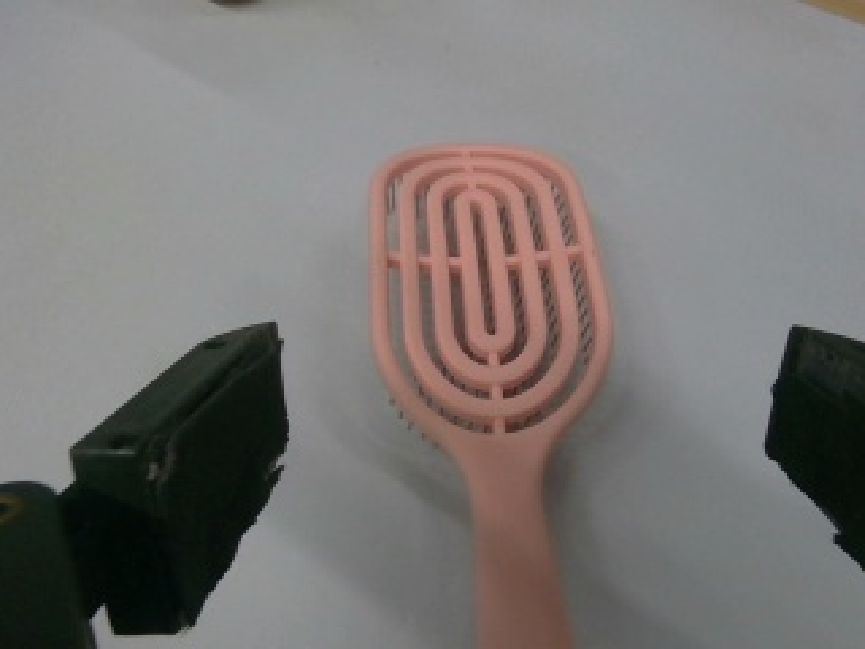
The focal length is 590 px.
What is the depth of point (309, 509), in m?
0.182
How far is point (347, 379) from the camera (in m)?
0.203
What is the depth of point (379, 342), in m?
0.174
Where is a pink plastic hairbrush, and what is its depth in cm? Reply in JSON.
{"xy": [490, 293], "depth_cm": 19.0}
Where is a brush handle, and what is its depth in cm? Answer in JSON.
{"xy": [520, 601], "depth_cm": 15.2}
